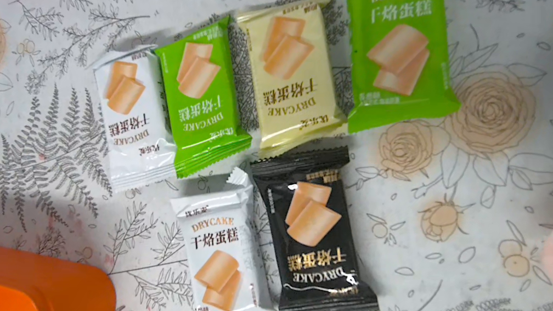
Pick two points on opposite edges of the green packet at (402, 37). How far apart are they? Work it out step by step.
Real size ≈ 4.4 cm
Edge pixels: (351, 41), (446, 35)
Size in the image = √((446 - 351)² + (41 - 35)²) = 95 px
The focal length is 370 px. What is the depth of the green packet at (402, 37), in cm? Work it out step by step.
Distance from the camera = focal length × real size / size in the image = 370 × 4.4 / 95 = 17.1 cm
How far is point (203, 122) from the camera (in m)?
0.220
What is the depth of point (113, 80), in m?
0.242
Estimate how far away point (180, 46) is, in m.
0.227
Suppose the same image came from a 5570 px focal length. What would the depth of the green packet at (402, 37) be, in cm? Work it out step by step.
Distance from the camera = focal length × real size / size in the image = 5570 × 4.4 / 95 = 258.0 cm
